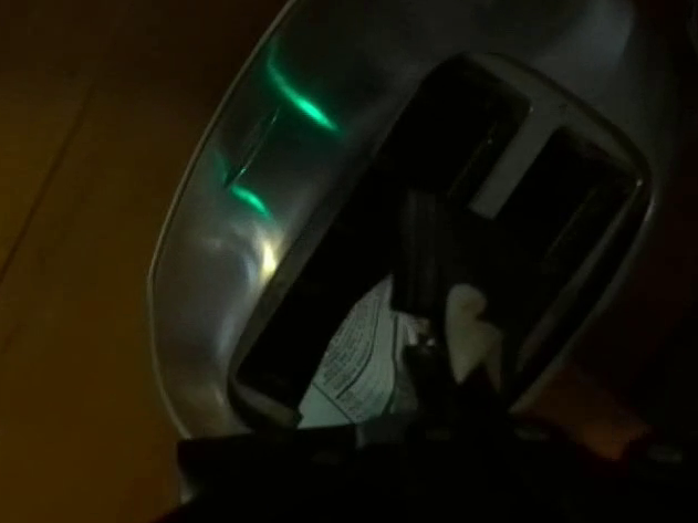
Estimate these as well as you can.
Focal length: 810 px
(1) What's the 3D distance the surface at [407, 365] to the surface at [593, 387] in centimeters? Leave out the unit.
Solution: 33.5
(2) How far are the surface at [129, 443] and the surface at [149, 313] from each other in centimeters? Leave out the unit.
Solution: 13.5
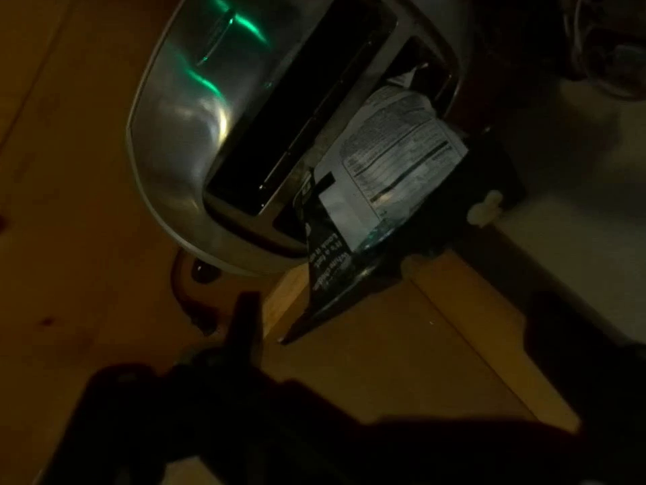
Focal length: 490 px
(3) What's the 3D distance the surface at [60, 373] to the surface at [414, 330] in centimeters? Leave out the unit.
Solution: 39.8
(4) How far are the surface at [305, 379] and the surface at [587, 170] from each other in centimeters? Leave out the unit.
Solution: 34.4
